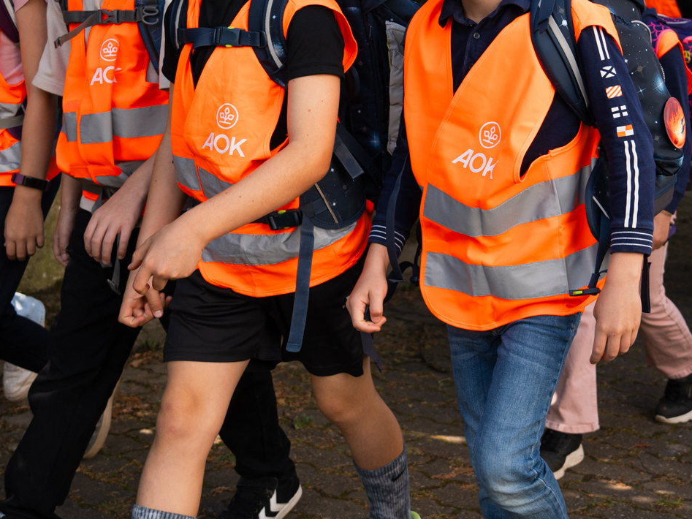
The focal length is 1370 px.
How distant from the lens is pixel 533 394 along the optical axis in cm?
308

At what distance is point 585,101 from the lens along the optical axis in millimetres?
2944

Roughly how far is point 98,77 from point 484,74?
114cm

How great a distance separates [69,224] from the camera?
3786 millimetres

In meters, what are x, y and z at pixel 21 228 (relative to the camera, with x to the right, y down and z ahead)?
(-0.90, -0.09, 3.85)

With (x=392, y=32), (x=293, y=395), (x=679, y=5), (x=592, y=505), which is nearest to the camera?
(x=392, y=32)

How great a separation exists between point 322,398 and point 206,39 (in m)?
0.97

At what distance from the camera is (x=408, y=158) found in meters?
3.20

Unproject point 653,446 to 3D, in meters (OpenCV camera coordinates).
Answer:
(1.16, 0.70, 5.15)

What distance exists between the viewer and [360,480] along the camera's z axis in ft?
15.0

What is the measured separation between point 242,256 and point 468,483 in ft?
5.69

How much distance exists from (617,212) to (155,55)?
131 cm

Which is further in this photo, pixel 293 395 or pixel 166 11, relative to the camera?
pixel 293 395

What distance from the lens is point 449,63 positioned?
10.1ft

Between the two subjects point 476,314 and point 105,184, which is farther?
point 105,184

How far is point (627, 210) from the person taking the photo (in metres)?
2.88

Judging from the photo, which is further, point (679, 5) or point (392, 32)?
point (679, 5)

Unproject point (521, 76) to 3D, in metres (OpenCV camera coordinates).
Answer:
(0.38, -0.39, 2.93)

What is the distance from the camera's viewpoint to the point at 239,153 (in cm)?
317

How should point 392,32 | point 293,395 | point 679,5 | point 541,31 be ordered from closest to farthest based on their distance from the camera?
point 541,31
point 392,32
point 293,395
point 679,5

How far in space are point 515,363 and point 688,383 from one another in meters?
2.60

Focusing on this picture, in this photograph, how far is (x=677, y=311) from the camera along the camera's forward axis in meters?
5.33

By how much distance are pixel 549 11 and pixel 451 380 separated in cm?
328
